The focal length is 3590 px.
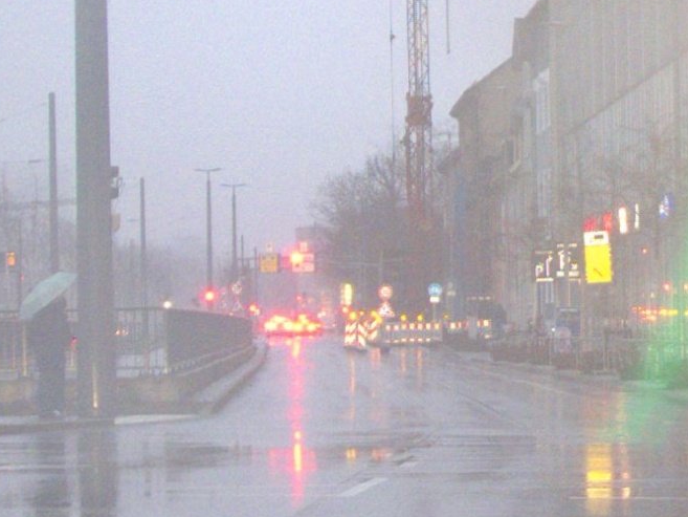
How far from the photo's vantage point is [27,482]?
39.4 m

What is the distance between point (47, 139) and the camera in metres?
39.5

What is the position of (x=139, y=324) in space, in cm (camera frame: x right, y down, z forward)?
(-257, 83, 4537)

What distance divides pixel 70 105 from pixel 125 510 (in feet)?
24.8

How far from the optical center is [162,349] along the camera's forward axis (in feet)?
172

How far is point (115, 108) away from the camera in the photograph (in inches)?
1788

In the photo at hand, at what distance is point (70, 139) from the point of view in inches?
1557

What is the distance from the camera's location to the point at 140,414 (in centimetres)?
4292

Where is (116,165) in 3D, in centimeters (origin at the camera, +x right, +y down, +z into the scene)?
(-285, -116, 4536)

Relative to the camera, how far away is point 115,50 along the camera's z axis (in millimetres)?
45519

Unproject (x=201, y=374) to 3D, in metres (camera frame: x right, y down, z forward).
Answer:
(-2.07, 1.68, 52.32)

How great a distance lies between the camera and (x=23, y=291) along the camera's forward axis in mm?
39573

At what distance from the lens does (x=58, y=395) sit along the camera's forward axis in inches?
1881
